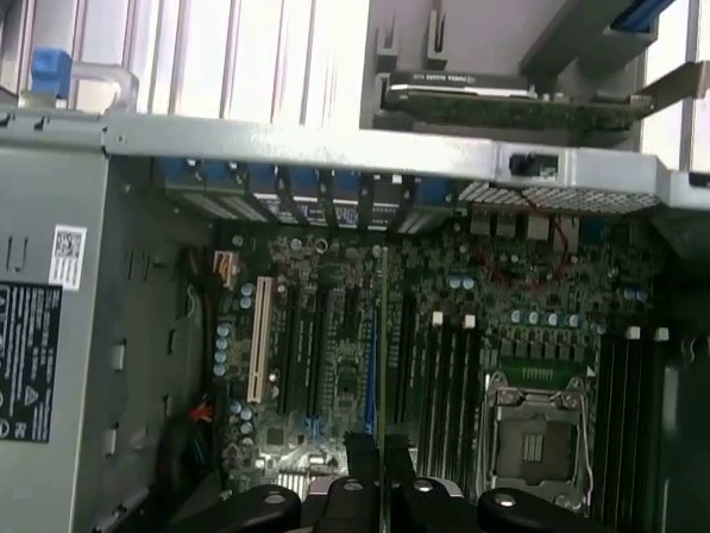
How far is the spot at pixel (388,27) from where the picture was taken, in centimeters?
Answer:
Looks like 35.5 cm.
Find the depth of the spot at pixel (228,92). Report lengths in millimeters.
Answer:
Roughly 361 mm from the viewpoint.
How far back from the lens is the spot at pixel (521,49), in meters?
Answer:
Estimated at 0.355 m.
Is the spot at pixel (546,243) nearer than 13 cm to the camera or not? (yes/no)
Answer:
No
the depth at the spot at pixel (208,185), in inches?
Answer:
About 9.0 in from the camera.
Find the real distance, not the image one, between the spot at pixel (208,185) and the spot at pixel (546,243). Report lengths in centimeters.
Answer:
About 21.9 cm apart.
